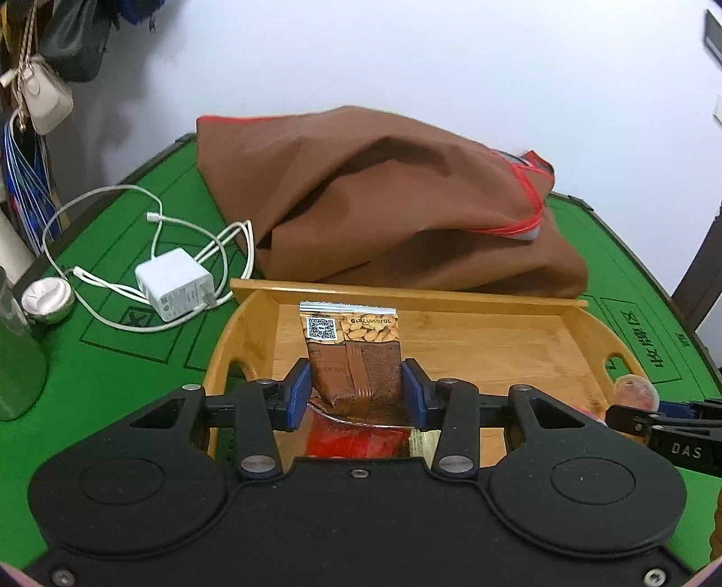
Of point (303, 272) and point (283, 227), point (283, 227) is higher.
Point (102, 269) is 0.0 cm above the table.
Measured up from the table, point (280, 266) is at 4.0 cm.
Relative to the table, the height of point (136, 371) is 0.0 cm.
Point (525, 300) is 2.8 cm above the table.
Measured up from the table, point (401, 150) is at 12.9 cm.
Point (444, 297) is 2.8 cm above the table.
